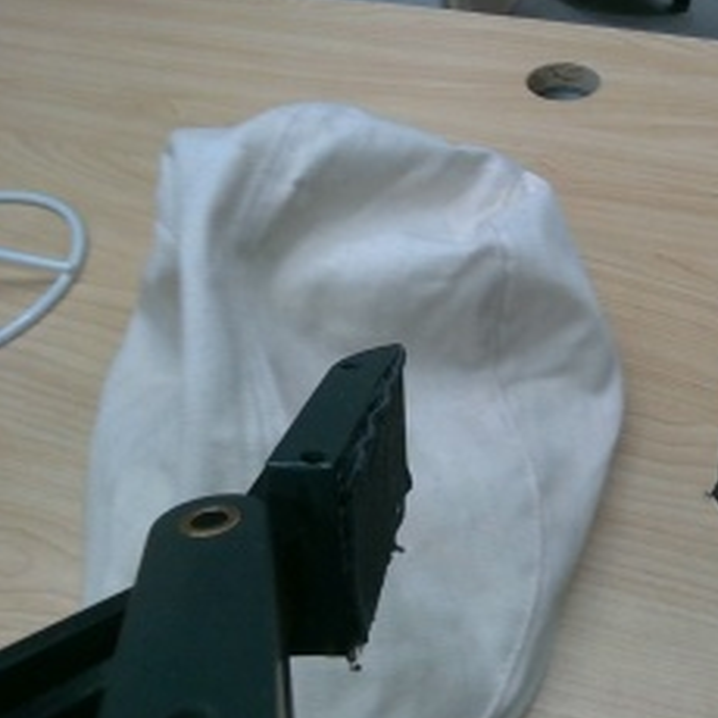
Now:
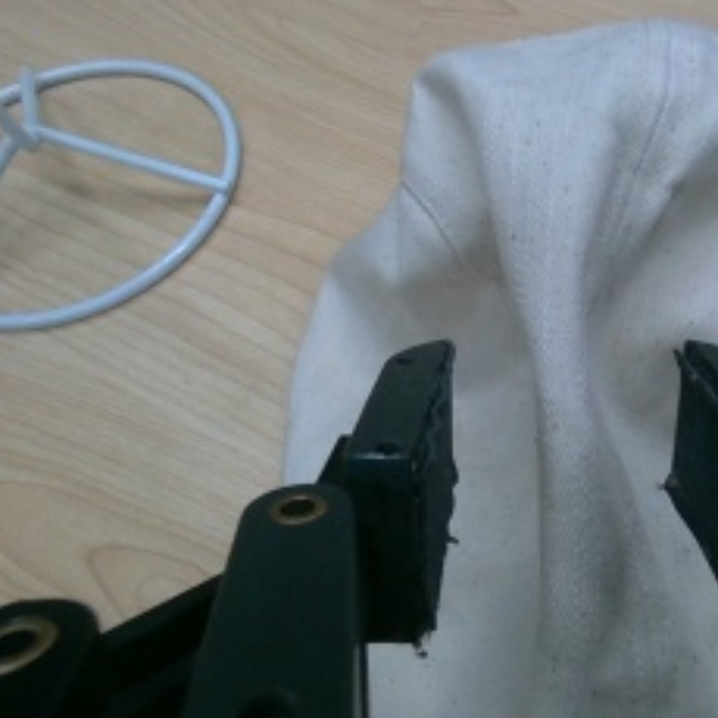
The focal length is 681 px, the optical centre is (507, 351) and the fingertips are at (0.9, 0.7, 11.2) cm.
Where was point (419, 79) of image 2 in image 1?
[164, 150]
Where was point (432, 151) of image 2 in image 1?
[165, 188]
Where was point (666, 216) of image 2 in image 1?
[298, 202]
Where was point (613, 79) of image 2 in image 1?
[253, 125]
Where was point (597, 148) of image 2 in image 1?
[229, 157]
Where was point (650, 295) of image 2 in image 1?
[304, 256]
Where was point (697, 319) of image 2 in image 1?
[332, 267]
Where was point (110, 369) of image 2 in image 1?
out of view
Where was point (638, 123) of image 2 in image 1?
[266, 146]
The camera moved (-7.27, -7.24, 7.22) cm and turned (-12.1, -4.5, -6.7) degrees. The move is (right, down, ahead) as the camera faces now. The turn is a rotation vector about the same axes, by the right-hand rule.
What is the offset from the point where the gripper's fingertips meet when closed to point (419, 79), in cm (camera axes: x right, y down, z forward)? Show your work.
Same point in image 1: (164, 150)
Lens distortion: small
With the camera's turn undone = (164, 150) rotated by (12.1, 4.5, 6.7) degrees = (235, -48)
Disparity in x = 235 - 419 = -184 px
Pixels from centre = 235 - 507 = -272 px
Depth = (focal length · move right - pixels from centre · move ahead) / disparity = (681 · (-7.27) - (-272) · 7.22) / (-184) = (-4950.87 - (-1963.84)) / (-184) = -2987.03 / (-184) = 16.2 cm
Right of the camera = (x - centre x) · depth / focal length = (419 - 507) · 16.2 / 681 = -2.1 cm
Down from the camera = (y - centre y) · depth / focal length = (79 - 351) · 16.2 / 681 = -6.5 cm
From the fingertips = (right, down, depth) - fingertips = (-2.1, -6.5, 16.2) - (0.9, 0.7, 11.2) = (-3.0, -7.2, 5.0) cm
Between the fingers? no
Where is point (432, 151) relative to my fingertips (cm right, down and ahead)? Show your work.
Same point in image 1: (165, 188)
Lens distortion: small
With the camera's turn undone = (165, 188) rotated by (12.1, 4.5, 6.7) degrees = (235, -4)
Disparity in x = 235 - 432 = -197 px
Pixels from centre = 235 - 507 = -272 px
Depth = (focal length · move right - pixels from centre · move ahead) / disparity = (681 · (-7.27) - (-272) · 7.22) / (-197) = (-4950.87 - (-1963.84)) / (-197) = -2987.03 / (-197) = 15.2 cm
Right of the camera = (x - centre x) · depth / focal length = (432 - 507) · 15.2 / 681 = -1.7 cm
Down from the camera = (y - centre y) · depth / focal length = (151 - 351) · 15.2 / 681 = -4.5 cm
From the fingertips = (right, down, depth) - fingertips = (-1.7, -4.5, 15.2) - (0.9, 0.7, 11.2) = (-2.6, -5.2, 4.0) cm
Between the fingers? no
